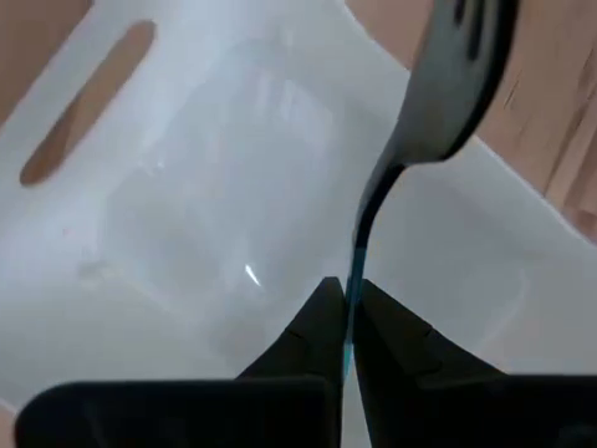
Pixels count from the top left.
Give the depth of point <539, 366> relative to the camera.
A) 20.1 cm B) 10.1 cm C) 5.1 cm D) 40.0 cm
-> A
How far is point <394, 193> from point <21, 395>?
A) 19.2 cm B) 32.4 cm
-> A
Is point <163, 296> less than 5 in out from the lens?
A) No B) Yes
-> A
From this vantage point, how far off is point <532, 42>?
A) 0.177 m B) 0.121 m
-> A
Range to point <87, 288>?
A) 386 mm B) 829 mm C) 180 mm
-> C
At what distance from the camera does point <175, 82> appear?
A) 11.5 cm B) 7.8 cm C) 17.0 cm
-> C
